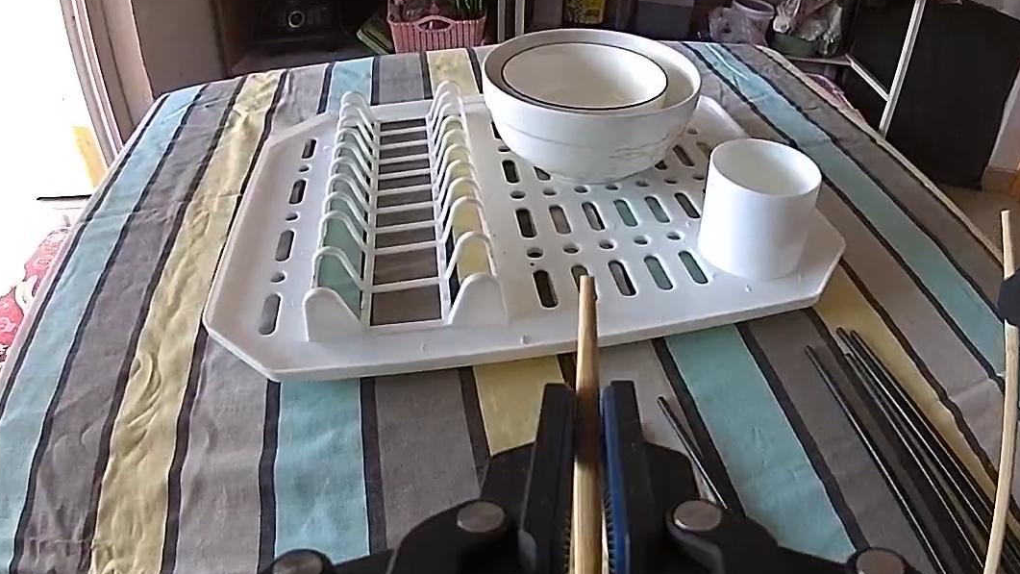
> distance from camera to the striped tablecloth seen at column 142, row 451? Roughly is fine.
About 22 cm.
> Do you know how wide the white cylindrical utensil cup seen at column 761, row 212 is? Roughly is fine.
It's about 6 cm across.
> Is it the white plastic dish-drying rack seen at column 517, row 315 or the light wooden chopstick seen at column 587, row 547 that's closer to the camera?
Closer: the light wooden chopstick
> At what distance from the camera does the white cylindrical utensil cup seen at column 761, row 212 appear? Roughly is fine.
31 cm from the camera.
